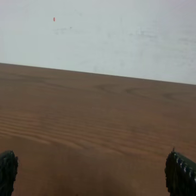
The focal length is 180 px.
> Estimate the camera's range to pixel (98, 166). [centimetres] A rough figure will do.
30 cm
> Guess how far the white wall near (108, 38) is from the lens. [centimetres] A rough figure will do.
57 cm
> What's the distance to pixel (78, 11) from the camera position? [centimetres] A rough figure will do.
54 cm
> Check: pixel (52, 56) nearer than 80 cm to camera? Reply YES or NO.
YES
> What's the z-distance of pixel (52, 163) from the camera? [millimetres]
294 mm
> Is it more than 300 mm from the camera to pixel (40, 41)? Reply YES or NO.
YES
